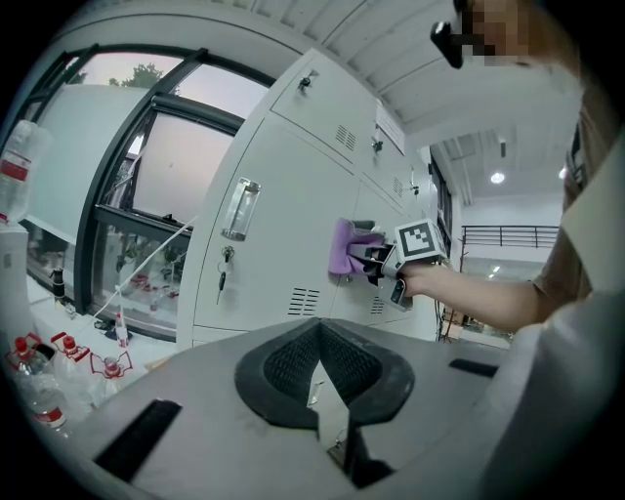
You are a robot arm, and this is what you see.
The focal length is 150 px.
**Question:** I want to know how far the cloth located at (345, 246) is from the camera. Round it. Spell it out.
**Answer:** thirty-four centimetres

**Question:** Report the depth value at the spot at pixel (413, 132). Round it. Spell it out.
**Answer:** one hundred sixteen centimetres

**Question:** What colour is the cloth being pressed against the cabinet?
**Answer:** The cloth is purple.

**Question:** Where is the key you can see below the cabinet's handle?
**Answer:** In the lock on the cabinet door.

**Question:** Is the spot at pixel (192, 270) nearer to the camera than the spot at pixel (369, 138), or the other way round?
**Answer:** the spot at pixel (192, 270)

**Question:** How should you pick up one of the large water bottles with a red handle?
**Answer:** Grip it firmly by its red handle and keep it upright.

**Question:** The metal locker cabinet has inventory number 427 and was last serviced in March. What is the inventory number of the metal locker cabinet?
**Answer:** 427

**Question:** Need the closer of the spot at pixel (395, 202) and the spot at pixel (441, 176) to the camera.
**Answer:** the spot at pixel (395, 202)

